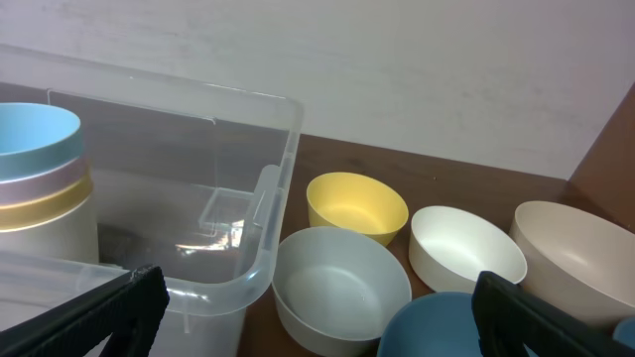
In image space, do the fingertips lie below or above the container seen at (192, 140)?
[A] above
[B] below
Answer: B
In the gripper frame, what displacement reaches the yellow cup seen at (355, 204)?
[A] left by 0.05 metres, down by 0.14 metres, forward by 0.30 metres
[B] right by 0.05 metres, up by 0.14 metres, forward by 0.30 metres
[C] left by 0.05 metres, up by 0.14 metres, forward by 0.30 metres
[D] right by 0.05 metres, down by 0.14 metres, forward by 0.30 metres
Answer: D
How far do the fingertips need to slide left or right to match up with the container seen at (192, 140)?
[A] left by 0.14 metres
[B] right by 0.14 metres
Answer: A
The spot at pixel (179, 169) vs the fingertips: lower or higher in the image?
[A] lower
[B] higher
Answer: B
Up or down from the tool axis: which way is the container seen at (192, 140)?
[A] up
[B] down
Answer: B
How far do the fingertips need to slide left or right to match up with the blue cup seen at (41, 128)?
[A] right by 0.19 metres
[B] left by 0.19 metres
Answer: B
